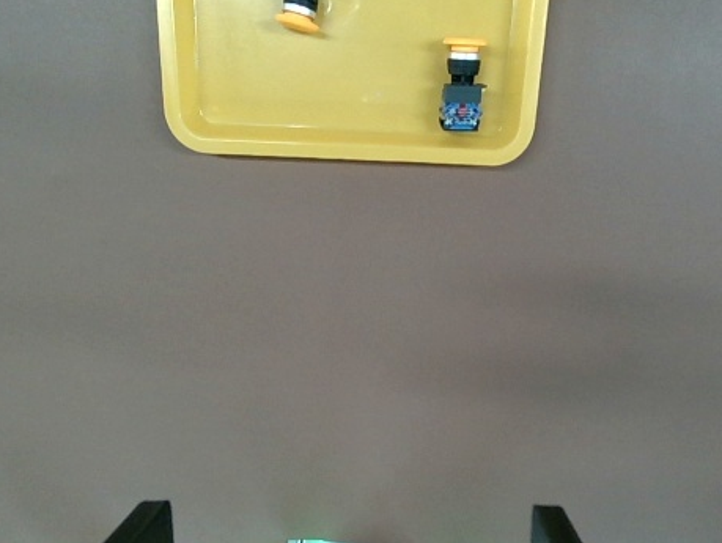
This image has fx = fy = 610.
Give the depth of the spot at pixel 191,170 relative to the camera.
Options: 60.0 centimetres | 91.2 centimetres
60.0 centimetres
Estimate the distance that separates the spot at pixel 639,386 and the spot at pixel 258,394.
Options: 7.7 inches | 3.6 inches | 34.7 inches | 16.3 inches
16.3 inches
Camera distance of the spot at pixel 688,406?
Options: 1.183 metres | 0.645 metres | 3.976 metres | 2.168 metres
0.645 metres
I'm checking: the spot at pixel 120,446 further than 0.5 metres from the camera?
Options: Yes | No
Yes
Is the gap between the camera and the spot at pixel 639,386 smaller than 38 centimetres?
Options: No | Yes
No
